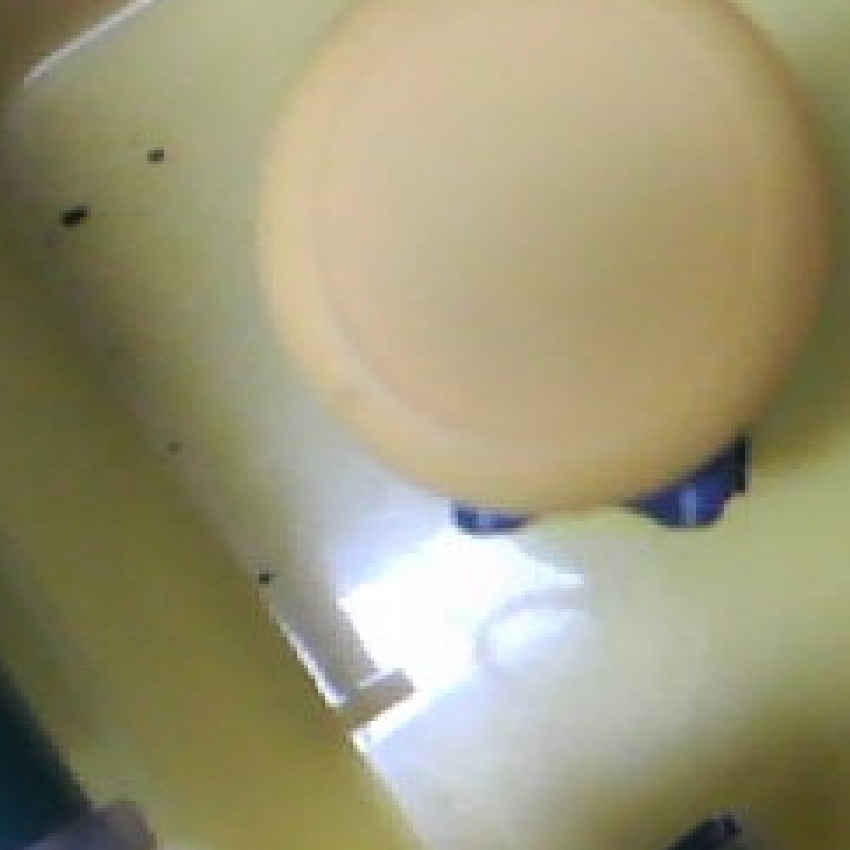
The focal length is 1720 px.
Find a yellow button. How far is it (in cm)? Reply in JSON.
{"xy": [543, 201], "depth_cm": 11.3}
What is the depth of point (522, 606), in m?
0.191
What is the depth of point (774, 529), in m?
0.189
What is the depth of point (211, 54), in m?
0.191
